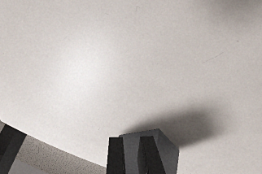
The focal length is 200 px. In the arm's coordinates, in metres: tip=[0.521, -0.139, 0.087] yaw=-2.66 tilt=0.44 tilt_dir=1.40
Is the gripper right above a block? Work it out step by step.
Block: at (165, 153)
Going straight down, the gripper lands at: (146, 76)
Gap right in the picture ~ 0.038 m
Gap up in the picture ~ -0.089 m
Picture right, in the arm's axes = (cos(yaw), sin(yaw)) = (cos(-2.66), sin(-2.66)) = (-0.886, -0.463)
Picture up, in the arm's axes = (-sin(yaw), cos(yaw)) = (0.463, -0.886)
Move = gap right * picture right + gap up * picture up = 0.038 * (-0.886, -0.463) + (-0.089) * (0.463, -0.886) = (-0.075, 0.061) m
Goal = tip + move = (0.521, -0.139) + (-0.075, 0.061) = (0.446, -0.078) m
Distance to move = sqrt((-0.075)**2 + 0.061**2) = 0.097 m
Lined up (within 0.02 m)? 0.097 >= 0.02, so no
